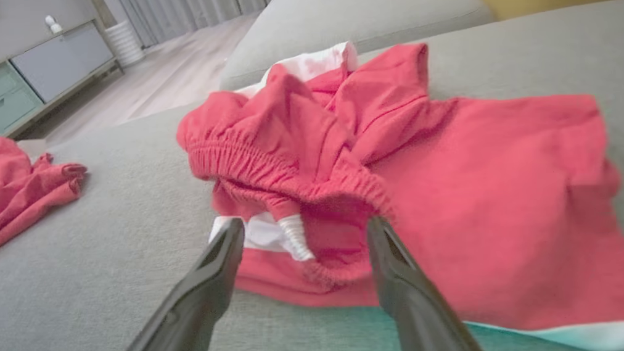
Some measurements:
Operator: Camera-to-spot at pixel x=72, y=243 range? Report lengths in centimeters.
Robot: ~23.2 cm
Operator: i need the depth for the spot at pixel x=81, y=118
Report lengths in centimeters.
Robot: ~210.8 cm
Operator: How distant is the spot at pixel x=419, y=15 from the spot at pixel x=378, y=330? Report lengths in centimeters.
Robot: ~58.7 cm
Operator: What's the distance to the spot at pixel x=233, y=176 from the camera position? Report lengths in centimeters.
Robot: ~14.2 cm
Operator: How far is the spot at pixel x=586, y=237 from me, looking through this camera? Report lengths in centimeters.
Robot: ~12.9 cm
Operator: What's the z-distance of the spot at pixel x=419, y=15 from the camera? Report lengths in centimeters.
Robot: ~57.0 cm
